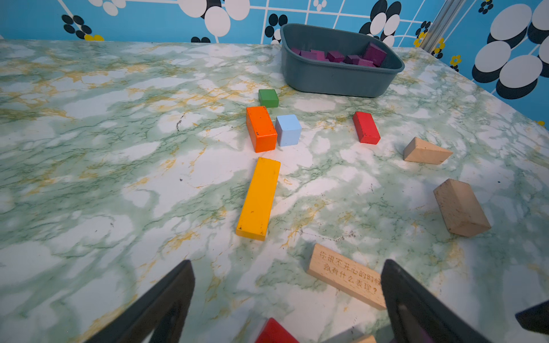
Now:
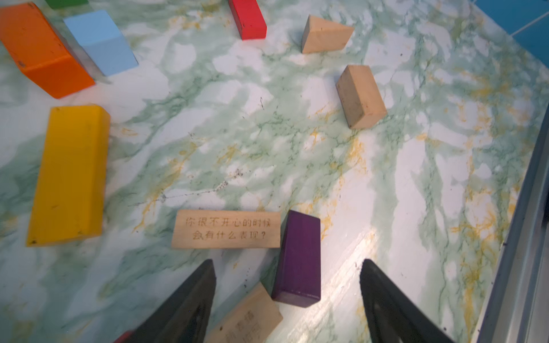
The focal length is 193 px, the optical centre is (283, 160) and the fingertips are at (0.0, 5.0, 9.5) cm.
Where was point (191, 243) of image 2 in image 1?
[322, 271]
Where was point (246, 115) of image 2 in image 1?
[360, 193]
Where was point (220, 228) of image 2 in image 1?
[342, 269]
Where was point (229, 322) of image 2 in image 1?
out of view
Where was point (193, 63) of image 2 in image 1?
[327, 150]
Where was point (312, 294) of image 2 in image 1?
out of view
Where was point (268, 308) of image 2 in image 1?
out of view
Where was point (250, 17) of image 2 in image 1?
[369, 130]
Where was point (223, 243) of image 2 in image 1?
[344, 282]
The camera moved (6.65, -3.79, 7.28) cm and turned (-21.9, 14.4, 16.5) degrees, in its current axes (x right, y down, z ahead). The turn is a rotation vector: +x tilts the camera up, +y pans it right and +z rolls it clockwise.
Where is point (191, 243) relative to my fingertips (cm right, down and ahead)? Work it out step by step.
In image 1: (322, 271)
Lens distortion: small
Corrected for the turn = (322, 271) rotated by (21.9, -14.4, -16.5) degrees = (287, 179)
Disparity in x = 287 - 191 = 96 px
Pixels from centre = 287 - 283 = 4 px
Depth = (focal length * move right - pixels from centre * move ahead) / disparity = (193 * 6.65 - 4 * 7.28) / 96 = (1283.45 - 29.12) / 96 = 1254.33 / 96 = 13.1 cm
Right of the camera: about -6.3 cm
Down from the camera: about 5.2 cm
From the fingertips = (right, down, depth) - fingertips = (-6.3, 5.2, 13.1) - (0.0, 5.0, 9.5) = (-6.3, 0.2, 3.6) cm
If I closed now, would that point be between the fingertips? no
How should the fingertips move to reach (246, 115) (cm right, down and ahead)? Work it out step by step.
In image 1: (360, 193)
Lens distortion: small
Corrected for the turn = (360, 193) rotated by (21.9, -14.4, -16.5) degrees = (305, 103)
Disparity in x = 305 - 246 = 59 px
Pixels from centre = 305 - 283 = 22 px
Depth = (focal length * move right - pixels from centre * move ahead) / disparity = (193 * 6.65 - 22 * 7.28) / 59 = (1283.45 - 160.16) / 59 = 1123.29 / 59 = 19.0 cm
Right of the camera: about -3.7 cm
Down from the camera: about -4.2 cm
From the fingertips = (right, down, depth) - fingertips = (-3.7, -4.2, 19.0) - (0.0, 5.0, 9.5) = (-3.7, -9.2, 9.5) cm
If I closed now, would that point be between the fingertips? no
